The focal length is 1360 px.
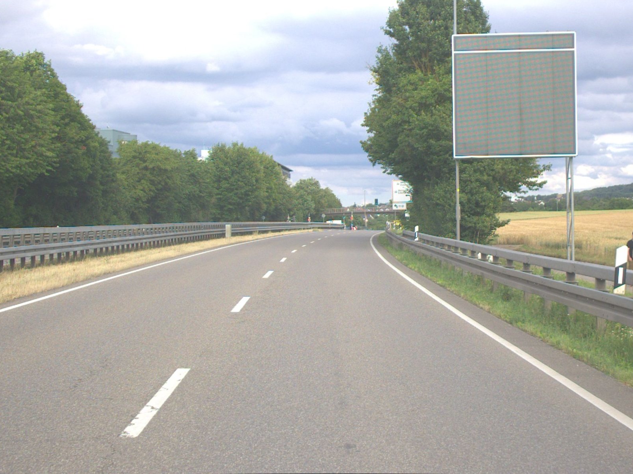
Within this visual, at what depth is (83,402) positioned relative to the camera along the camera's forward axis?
10.8 metres

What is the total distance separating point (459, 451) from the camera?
8.71 m

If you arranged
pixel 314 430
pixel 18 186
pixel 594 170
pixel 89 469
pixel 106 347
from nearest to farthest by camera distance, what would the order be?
pixel 89 469 < pixel 314 430 < pixel 106 347 < pixel 594 170 < pixel 18 186

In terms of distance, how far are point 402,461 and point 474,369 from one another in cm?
515

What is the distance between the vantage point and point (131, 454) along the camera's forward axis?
28.2 feet

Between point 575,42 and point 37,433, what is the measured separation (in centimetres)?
3223

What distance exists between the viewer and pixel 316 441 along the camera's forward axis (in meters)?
9.06

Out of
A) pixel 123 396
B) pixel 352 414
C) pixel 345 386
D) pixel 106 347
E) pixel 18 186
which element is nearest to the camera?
pixel 352 414

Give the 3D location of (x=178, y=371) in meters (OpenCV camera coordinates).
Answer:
(-1.34, 1.29, 13.17)

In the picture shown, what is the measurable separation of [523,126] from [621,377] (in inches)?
1067

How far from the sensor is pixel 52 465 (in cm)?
828

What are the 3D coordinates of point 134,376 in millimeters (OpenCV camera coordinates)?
(-1694, 1288, 12616)

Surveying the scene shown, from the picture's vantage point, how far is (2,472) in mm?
7947

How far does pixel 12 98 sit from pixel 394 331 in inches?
2242

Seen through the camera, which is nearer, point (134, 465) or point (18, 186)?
point (134, 465)

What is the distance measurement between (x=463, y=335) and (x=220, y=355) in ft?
12.8

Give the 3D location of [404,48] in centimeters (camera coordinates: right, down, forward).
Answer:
(439, -932, 6742)

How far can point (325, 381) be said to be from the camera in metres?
12.2

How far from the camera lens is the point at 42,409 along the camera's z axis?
10446 millimetres

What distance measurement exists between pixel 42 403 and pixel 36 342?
524 centimetres

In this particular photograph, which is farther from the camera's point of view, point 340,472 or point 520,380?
point 520,380

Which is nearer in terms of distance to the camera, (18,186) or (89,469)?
(89,469)

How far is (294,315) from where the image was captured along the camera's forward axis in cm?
2042
